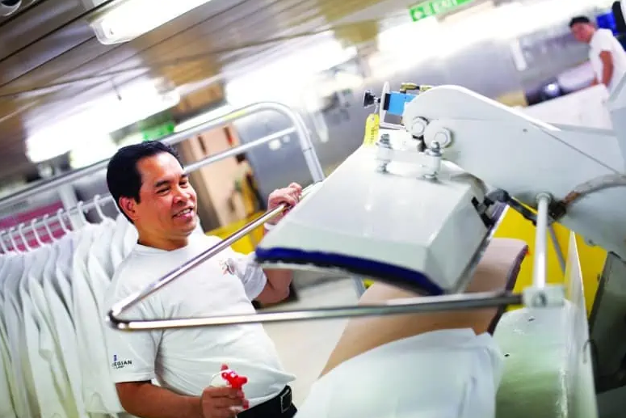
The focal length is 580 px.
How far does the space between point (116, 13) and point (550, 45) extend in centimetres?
439

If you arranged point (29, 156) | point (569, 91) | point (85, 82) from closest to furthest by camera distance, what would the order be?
point (85, 82) → point (29, 156) → point (569, 91)

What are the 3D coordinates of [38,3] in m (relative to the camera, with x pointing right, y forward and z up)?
(-0.56, 1.19, 0.42)

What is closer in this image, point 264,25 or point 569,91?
point 264,25

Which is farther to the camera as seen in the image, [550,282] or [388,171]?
[550,282]

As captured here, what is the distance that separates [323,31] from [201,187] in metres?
2.98

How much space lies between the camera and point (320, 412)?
1085 millimetres

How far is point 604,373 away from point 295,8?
1616 millimetres

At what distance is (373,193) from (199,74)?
225 centimetres

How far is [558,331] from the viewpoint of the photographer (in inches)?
64.2

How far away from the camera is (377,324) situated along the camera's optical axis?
4.39 ft

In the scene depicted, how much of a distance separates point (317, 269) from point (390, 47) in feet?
14.8

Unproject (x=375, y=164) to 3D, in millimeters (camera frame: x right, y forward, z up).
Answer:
(133, 1246, 95)

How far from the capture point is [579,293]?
4.12 feet

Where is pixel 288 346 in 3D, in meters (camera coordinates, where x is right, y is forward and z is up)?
(-0.18, 4.37, -1.03)

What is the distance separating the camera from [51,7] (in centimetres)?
123

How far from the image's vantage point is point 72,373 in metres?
2.38

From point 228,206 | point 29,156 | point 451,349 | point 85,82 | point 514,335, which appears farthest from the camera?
point 228,206

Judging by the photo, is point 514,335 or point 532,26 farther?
point 532,26

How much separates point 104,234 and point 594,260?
185 centimetres

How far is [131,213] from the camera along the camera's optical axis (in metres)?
1.84

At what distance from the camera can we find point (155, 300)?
173cm

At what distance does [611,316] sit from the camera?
1.36 metres
